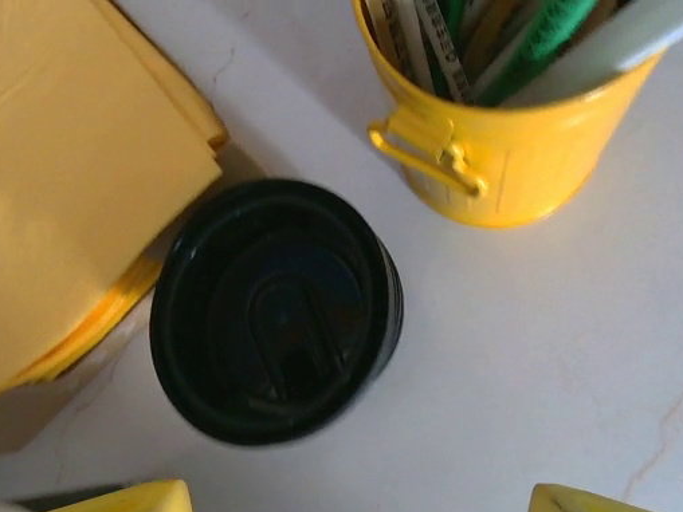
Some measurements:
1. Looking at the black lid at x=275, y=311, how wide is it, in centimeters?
About 8.9 centimeters.
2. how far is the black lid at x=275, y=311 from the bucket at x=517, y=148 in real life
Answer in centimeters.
I'd say 9.6 centimeters.
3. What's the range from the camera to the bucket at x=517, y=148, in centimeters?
I'd say 15.2 centimeters.
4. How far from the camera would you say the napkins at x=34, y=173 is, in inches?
The napkins at x=34, y=173 sits about 9.3 inches away.
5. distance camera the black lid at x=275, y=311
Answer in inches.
Maybe 7.5 inches.
